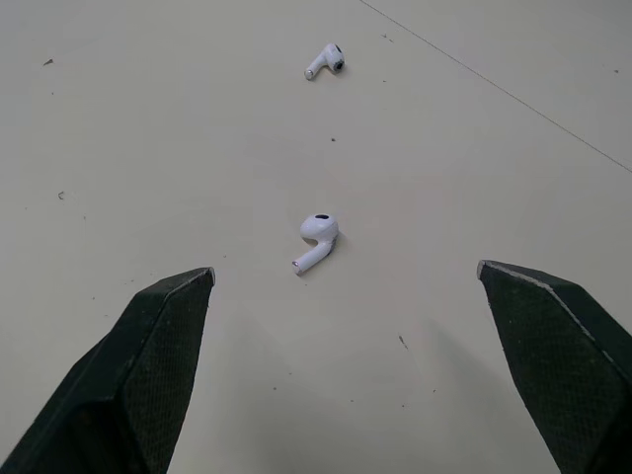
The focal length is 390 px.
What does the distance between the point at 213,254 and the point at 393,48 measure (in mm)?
204

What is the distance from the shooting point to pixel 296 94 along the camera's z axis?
0.778ft

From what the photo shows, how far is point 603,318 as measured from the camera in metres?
0.07

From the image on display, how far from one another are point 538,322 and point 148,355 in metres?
0.07

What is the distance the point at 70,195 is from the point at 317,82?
15.5cm

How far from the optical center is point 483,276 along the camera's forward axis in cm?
10.2

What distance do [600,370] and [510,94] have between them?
0.821 feet

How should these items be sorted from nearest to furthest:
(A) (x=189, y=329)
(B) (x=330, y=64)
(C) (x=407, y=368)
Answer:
(A) (x=189, y=329), (C) (x=407, y=368), (B) (x=330, y=64)

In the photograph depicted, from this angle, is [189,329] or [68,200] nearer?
[189,329]

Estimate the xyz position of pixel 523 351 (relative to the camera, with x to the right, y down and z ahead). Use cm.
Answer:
(4.4, 2.4, 8.2)

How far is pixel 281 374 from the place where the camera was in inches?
5.16

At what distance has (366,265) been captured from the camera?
0.18 metres

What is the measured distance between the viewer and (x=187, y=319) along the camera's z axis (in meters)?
0.08

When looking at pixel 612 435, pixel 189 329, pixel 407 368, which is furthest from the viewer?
pixel 407 368

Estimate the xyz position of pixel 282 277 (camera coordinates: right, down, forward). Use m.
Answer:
(-0.015, 0.017, 0.169)

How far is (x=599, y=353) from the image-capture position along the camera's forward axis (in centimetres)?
6.1

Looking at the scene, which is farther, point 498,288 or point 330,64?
point 330,64

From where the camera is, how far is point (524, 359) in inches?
3.22

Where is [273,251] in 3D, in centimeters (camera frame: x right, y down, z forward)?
(-2.0, 0.6, 17.6)

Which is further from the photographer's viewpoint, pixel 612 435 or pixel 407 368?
pixel 407 368

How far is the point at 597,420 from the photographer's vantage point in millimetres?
61

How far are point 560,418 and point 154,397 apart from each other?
0.240 ft

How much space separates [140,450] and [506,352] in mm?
78
